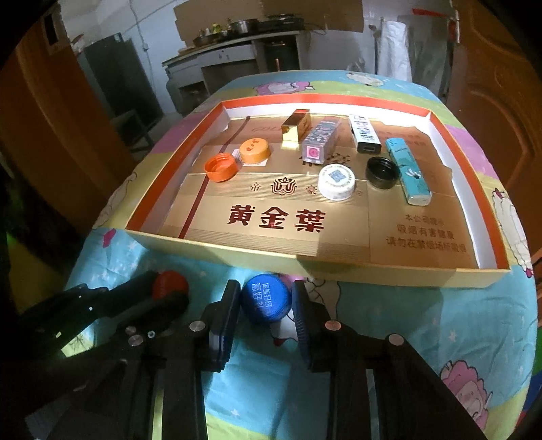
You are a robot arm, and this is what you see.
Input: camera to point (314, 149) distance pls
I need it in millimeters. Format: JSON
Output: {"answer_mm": 164}
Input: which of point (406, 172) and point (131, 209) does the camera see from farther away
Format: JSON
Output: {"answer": "point (131, 209)"}
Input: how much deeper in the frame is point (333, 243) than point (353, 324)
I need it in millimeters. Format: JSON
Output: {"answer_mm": 31}
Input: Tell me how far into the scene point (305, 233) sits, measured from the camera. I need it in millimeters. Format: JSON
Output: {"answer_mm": 149}
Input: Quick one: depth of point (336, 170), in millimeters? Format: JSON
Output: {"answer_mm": 155}
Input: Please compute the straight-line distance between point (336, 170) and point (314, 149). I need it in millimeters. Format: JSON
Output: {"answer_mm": 27}
